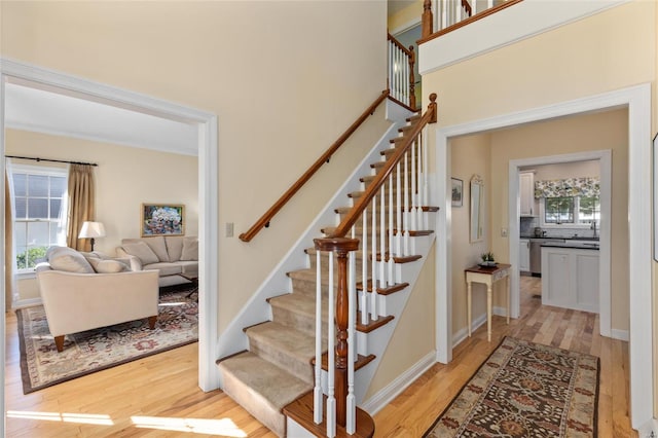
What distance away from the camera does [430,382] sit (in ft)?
8.00

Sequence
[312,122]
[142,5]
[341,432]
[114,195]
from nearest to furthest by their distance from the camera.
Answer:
[341,432] < [142,5] < [312,122] < [114,195]

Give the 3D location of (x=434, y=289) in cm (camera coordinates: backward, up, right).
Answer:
(-278, -64, 96)

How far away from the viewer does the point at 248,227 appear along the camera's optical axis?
8.64 ft

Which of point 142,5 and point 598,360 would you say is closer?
point 142,5

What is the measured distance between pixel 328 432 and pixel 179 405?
48.3 inches

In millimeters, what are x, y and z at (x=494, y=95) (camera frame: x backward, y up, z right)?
(-2580, 1044, 1391)

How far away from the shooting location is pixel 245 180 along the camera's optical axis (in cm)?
261

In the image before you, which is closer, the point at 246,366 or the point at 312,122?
the point at 246,366

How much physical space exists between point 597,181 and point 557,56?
17.4 ft

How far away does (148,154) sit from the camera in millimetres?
6137

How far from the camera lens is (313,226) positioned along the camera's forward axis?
319cm

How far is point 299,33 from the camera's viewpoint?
310 centimetres

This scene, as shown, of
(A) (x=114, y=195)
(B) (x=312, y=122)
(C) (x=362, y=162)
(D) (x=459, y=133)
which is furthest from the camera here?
(A) (x=114, y=195)

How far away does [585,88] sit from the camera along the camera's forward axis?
2.15 m

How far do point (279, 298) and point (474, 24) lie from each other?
298cm

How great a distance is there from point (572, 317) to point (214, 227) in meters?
4.66

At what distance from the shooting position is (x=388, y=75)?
4480mm

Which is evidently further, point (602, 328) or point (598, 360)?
point (602, 328)

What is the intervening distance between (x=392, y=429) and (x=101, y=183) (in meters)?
6.16

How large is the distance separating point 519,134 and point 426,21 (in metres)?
2.10

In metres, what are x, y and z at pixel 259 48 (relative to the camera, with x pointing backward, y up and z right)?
(-2.75, 1.53, -0.62)

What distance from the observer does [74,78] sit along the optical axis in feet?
5.88
